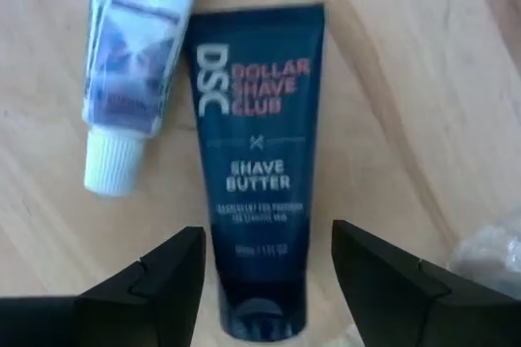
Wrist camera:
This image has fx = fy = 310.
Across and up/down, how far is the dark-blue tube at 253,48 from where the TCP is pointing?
Left 0.6 cm and up 5.9 cm
